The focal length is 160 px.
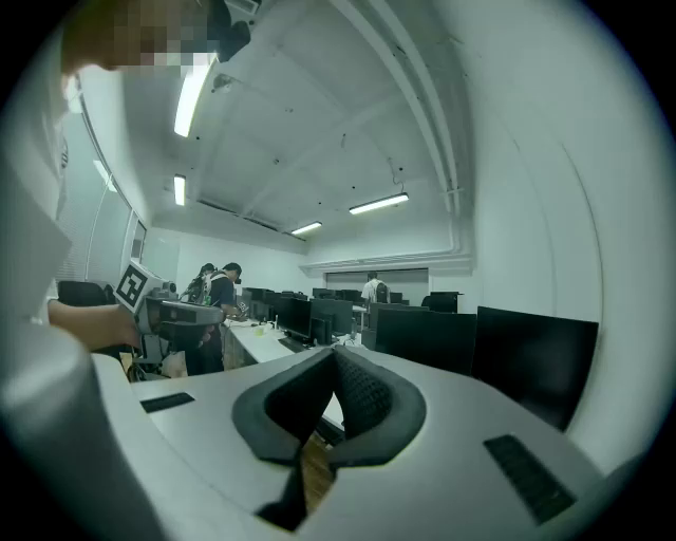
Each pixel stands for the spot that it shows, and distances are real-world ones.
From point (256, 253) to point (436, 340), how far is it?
4933mm

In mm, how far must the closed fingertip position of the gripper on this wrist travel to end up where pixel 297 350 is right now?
1370

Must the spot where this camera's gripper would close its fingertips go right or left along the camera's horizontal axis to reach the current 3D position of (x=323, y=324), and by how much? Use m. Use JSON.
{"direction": "left", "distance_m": 0.118}

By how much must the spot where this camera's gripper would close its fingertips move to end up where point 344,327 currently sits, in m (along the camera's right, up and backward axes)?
(0.081, -0.531, -1.399)

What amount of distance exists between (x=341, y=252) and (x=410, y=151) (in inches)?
125.09

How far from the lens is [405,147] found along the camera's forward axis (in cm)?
199.7

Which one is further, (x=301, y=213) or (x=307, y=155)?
(x=301, y=213)

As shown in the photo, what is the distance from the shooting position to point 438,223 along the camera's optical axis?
304.1 centimetres

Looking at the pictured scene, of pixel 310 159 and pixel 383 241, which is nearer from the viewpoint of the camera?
pixel 310 159

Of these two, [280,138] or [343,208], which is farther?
[343,208]

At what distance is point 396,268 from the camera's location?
12.980ft

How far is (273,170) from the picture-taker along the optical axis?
2678 millimetres

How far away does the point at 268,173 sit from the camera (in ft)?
9.030

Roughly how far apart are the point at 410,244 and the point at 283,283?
4.032m

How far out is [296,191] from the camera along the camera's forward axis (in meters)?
3.386

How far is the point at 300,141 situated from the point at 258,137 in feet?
2.203

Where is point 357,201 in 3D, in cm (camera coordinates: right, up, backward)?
(48.1, 157.6, -361.8)

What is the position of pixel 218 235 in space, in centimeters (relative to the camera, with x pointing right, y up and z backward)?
(-321.7, 87.4, -368.4)

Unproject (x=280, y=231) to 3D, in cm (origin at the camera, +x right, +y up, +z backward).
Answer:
(-193.9, 121.2, -520.0)

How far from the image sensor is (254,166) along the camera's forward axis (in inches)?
98.99

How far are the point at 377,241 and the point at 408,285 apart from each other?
1.364 meters

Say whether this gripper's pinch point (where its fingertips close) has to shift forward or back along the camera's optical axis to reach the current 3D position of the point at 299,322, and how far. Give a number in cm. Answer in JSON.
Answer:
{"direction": "forward", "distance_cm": 130.9}

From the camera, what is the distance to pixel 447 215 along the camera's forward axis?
2933 mm

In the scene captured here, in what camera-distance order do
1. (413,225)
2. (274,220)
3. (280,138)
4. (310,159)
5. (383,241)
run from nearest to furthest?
(280,138)
(310,159)
(413,225)
(383,241)
(274,220)

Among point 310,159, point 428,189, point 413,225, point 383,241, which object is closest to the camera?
point 310,159

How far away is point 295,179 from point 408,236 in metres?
2.767

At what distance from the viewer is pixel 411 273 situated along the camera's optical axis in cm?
377.6
